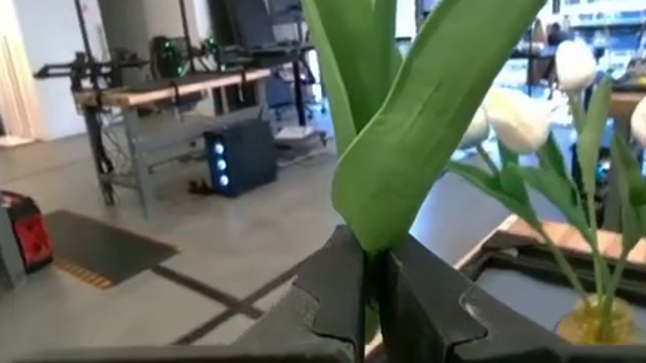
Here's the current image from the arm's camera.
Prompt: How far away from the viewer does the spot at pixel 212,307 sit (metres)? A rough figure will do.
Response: 2.22 metres

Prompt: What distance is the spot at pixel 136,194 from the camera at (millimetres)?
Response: 3885 millimetres

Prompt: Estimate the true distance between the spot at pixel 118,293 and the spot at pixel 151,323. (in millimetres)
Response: 388 millimetres

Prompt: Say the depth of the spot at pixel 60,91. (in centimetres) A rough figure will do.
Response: 488 centimetres

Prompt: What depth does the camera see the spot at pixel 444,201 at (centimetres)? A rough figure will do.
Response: 313 centimetres

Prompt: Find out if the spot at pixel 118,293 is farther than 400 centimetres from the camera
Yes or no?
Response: No

